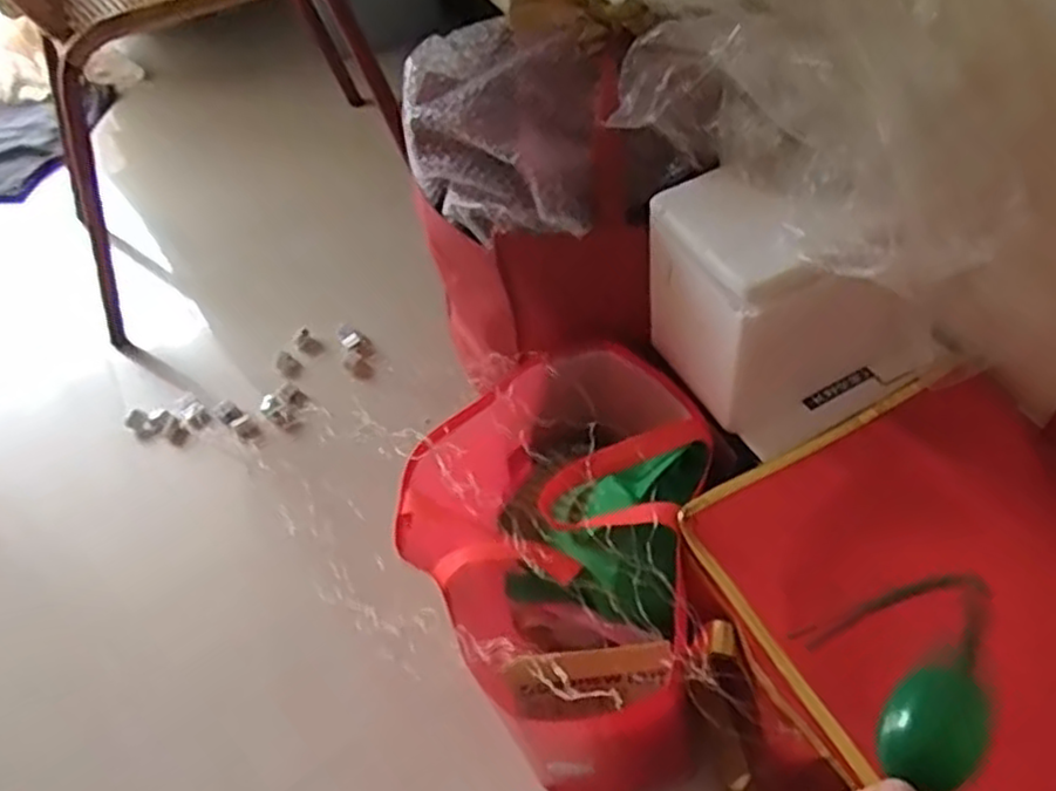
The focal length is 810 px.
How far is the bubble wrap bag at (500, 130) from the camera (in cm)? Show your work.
Edge pixels: (488, 18), (488, 245)
Actual size ≈ 20.2 cm
Size in pixels = 245 − 18 = 227 px
Distance from the camera = focal length × actual size ÷ size in pixels = 810 × 20.2 ÷ 227 = 72.1 cm
